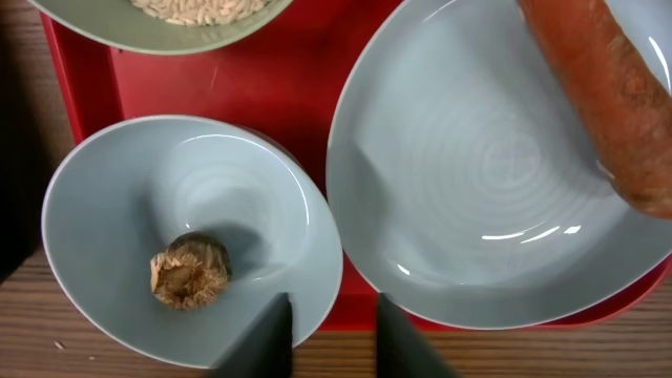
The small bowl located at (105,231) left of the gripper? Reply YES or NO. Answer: YES
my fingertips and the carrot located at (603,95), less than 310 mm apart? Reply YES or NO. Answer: YES
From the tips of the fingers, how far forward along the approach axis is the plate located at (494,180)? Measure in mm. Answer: The approach-axis offset between the TCP and the plate located at (494,180) is 87 mm.
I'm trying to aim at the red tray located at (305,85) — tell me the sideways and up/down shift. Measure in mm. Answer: In the plane at right angles to the fingers, the tool must move to align with the red tray located at (305,85) by 14 mm left and 47 mm up.
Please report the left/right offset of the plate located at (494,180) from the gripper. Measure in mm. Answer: The lateral offset of the plate located at (494,180) from the gripper fingertips is 81 mm right.
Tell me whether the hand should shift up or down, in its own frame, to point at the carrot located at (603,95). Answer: To aim directly at the carrot located at (603,95), the end effector must shift, in its own frame, up.
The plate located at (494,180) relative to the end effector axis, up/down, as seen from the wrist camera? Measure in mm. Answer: Viewed through the wrist-mounted camera, the plate located at (494,180) is displaced vertically from the gripper's boresight by 1 mm up.
